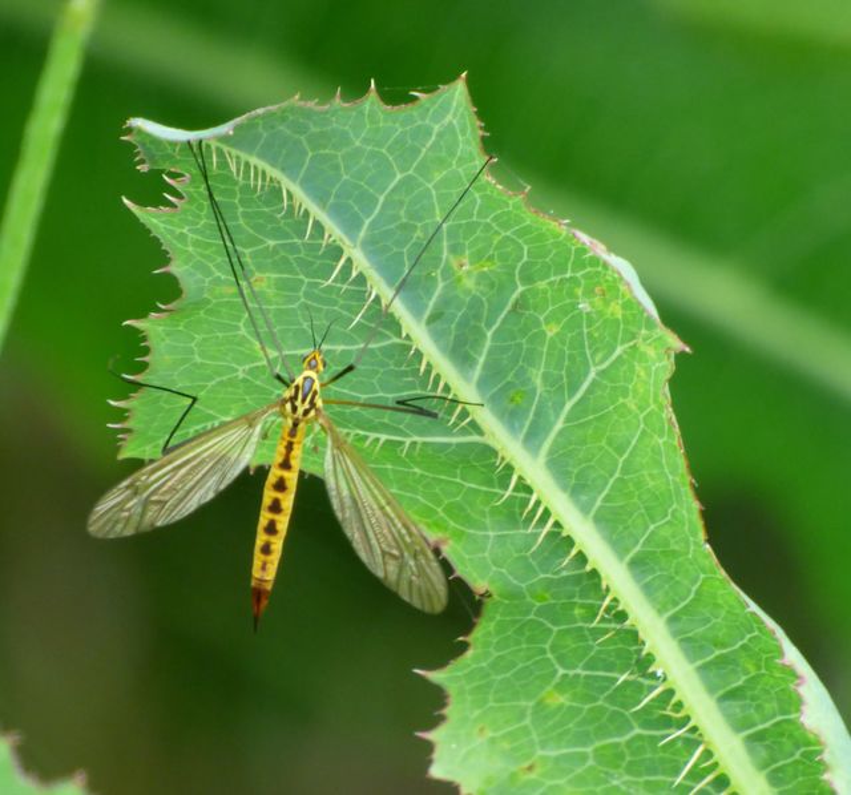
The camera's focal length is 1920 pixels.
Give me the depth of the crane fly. Approx. 11.8 cm.
